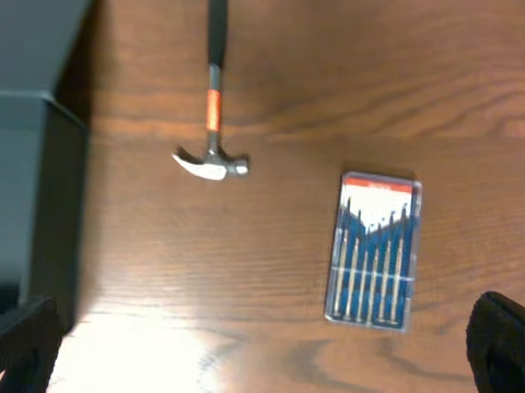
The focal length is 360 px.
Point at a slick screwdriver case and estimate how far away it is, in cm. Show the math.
Location: (376, 234)
Edges: (365, 325), (385, 177)
Size in pixels = √((385 - 365)² + (325 - 177)²) = 149 px
True size ≈ 13.5 cm
Distance from the camera = focal length · true size / size in pixels = 360 · 13.5 / 149 = 32.6 cm
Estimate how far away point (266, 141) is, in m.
0.33
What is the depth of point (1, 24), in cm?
29.4
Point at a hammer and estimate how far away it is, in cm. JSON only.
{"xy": [218, 167], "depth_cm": 32.2}
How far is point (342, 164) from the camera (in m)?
0.33
